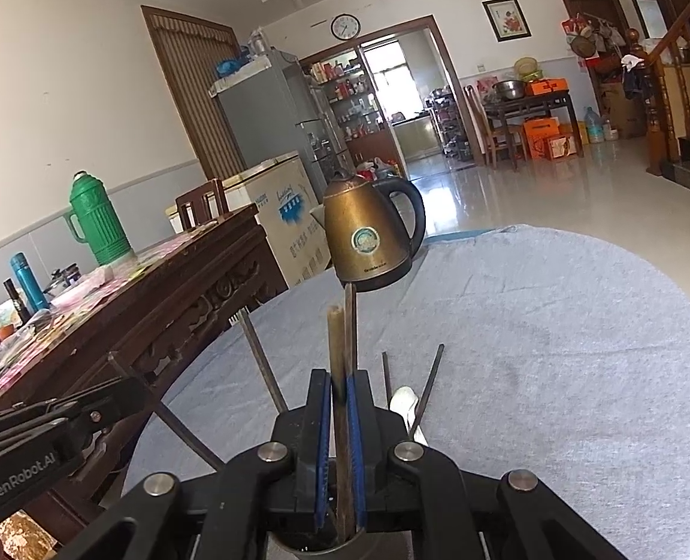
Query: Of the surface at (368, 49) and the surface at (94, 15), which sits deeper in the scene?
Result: the surface at (368, 49)
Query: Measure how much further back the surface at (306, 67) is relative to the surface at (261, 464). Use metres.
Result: approx. 3.85 m
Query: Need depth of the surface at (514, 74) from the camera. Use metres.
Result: approx. 3.45 m
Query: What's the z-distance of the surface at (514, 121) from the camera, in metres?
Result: approx. 3.56 m
